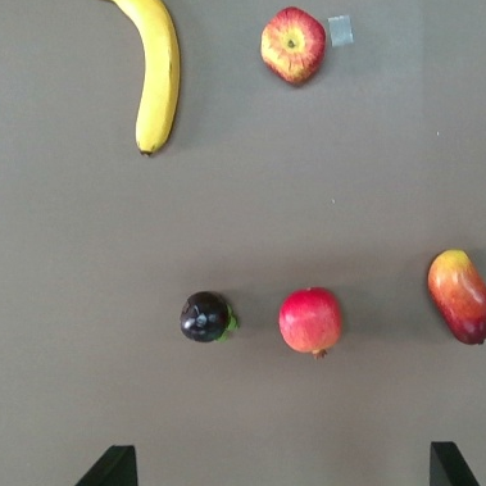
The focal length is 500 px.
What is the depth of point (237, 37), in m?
0.56
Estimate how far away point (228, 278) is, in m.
0.64
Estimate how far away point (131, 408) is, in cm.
69.2
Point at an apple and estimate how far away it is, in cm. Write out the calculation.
Position in the image: (293, 42)
Endpoints: (267, 24), (320, 64)
Size in the image = sqrt((320 - 267)**2 + (64 - 24)**2) = 66 px
Actual size ~ 6.8 cm
Distance from the camera = focal length * actual size / size in the image = 500 * 6.8 / 66 = 51.5 cm
